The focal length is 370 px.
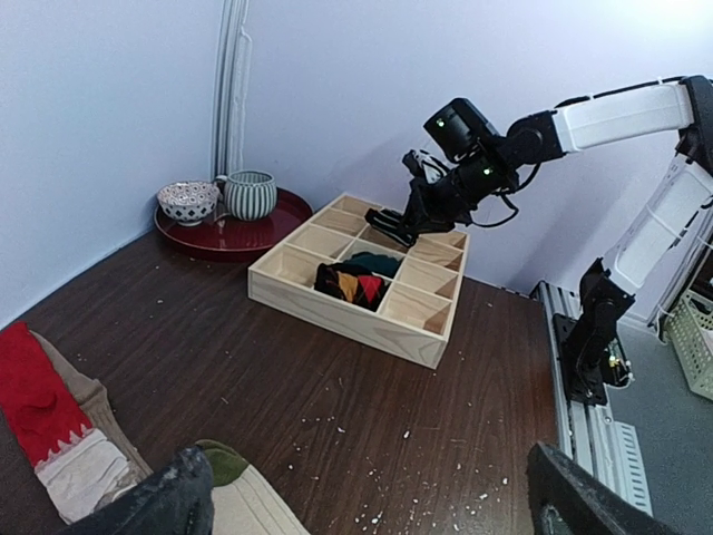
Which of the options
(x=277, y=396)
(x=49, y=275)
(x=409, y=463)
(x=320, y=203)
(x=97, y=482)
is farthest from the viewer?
(x=320, y=203)

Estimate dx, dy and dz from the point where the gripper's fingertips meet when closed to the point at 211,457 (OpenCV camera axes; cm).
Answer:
(-13.5, 10.2, 18.7)

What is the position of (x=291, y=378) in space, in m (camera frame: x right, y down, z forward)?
(-0.084, 0.111, 0.402)

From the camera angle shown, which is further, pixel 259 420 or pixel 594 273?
pixel 594 273

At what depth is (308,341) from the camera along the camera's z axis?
0.456m

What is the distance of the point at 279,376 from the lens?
40.2cm

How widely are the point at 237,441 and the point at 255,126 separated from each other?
2.126 ft

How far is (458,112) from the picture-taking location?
1.395 ft

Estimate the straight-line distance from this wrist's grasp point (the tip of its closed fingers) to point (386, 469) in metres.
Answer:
0.269

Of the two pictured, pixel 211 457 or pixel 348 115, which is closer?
pixel 211 457

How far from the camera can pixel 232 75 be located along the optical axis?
670mm

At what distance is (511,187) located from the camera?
0.449 metres

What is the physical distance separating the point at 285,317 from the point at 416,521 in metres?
0.302

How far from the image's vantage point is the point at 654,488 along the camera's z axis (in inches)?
12.45

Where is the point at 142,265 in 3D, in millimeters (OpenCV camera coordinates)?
(-349, -19, 512)

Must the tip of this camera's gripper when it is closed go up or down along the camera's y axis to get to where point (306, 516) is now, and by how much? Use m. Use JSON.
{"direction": "down", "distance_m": 0.152}

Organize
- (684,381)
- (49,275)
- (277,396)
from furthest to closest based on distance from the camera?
(684,381) → (49,275) → (277,396)

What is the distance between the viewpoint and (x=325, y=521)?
27.4 cm

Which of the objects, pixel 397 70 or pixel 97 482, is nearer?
pixel 97 482

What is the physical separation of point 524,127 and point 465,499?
406 millimetres

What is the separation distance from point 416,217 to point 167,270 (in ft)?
1.243

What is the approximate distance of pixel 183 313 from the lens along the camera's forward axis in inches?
17.68

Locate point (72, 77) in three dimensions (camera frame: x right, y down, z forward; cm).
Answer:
(-40.2, -27.5, 35.3)

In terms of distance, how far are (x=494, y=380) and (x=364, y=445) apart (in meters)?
0.200

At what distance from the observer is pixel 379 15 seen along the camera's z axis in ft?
1.833

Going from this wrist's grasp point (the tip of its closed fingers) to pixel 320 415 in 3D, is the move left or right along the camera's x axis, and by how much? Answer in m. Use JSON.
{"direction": "left", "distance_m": 0.049}

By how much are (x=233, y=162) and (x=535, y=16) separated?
0.685 m
